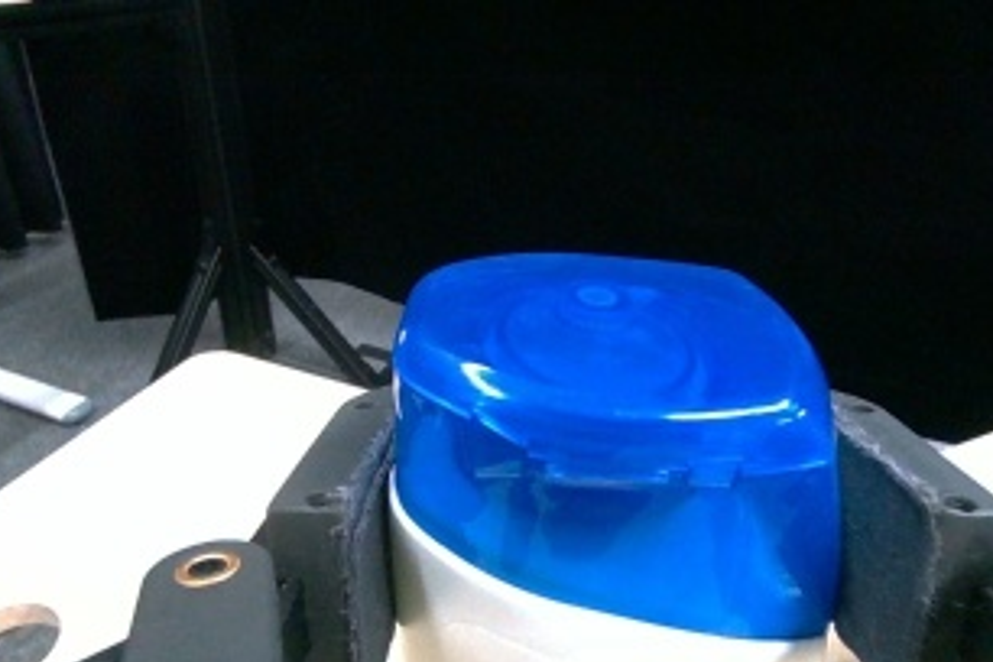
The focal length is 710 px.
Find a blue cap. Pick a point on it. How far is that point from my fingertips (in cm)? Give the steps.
Where the fingertips would meet: at (602, 436), depth ≈ 11.4 cm
Blue cap: at (621, 472), depth ≈ 7.0 cm
Ahead = object depth - fingertip depth = 7.0 - 11.4 = -4.4 cm
Right of the fingertips ≈ -0.2 cm
Down from the fingertips ≈ 0.1 cm
Total distance = sqrt(ahead^2 + right^2 + down^2) = sqrt((-4.4)^2 + (-0.2)^2 + 0.1^2) = 4.4 cm
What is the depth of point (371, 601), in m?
0.079
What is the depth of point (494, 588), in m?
0.074
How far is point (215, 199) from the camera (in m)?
1.332
